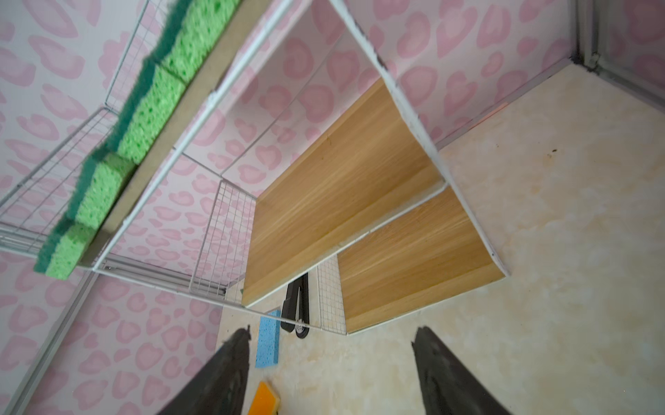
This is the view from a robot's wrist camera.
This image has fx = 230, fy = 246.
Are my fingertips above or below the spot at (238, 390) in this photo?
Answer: above
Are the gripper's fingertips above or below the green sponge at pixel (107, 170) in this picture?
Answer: below
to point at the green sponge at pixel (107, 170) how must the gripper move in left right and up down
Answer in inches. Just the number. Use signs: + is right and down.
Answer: [-5.6, -1.6]
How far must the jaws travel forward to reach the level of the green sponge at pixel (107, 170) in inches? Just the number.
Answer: 3.3
